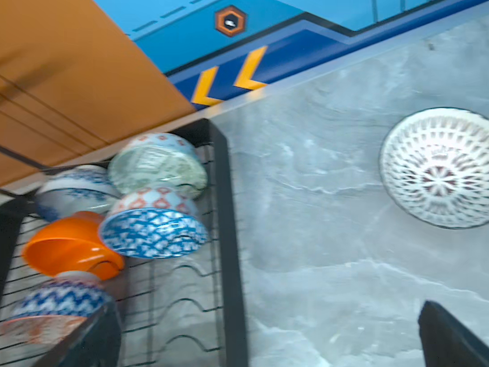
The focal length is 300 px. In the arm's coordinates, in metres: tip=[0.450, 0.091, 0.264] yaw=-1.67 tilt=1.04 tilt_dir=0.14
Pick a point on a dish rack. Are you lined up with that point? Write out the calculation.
Dish rack: pixel (231, 256)
Spot straight below the gripper: (361, 328)
Offset right in the picture ~ -0.123 m
Offset up in the picture ~ 0.065 m
Picture right, in the arm's axes = (cos(yaw), sin(yaw)) = (cos(-1.67), sin(-1.67)) = (-0.099, -0.995)
Picture up, in the arm's axes = (-sin(yaw), cos(yaw)) = (0.995, -0.099)
Move = offset right * picture right + offset up * picture up = -0.123 * (-0.099, -0.995) + 0.065 * (0.995, -0.099) = (0.077, 0.116) m
New position = tip + move = (0.450, 0.091) + (0.077, 0.116) = (0.527, 0.207) m
Distance to move = sqrt(0.077**2 + 0.116**2) = 0.139 m
Lined up (within 0.02 m)? 0.139 >= 0.02, so no
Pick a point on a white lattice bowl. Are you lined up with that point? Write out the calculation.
White lattice bowl: pixel (452, 167)
Spot straight below the gripper: (361, 328)
Offset right in the picture ~ 0.116 m
Offset up in the picture ~ 0.135 m
Picture right, in the arm's axes = (cos(yaw), sin(yaw)) = (cos(-1.67), sin(-1.67)) = (-0.099, -0.995)
Picture up, in the arm's axes = (-sin(yaw), cos(yaw)) = (0.995, -0.099)
Move = offset right * picture right + offset up * picture up = 0.116 * (-0.099, -0.995) + 0.135 * (0.995, -0.099) = (0.123, -0.129) m
New position = tip + move = (0.450, 0.091) + (0.123, -0.129) = (0.573, -0.038) m
Distance to move = sqrt(0.123**2 + (-0.129)**2) = 0.178 m
Lined up (within 0.02 m)? 0.178 >= 0.02, so no
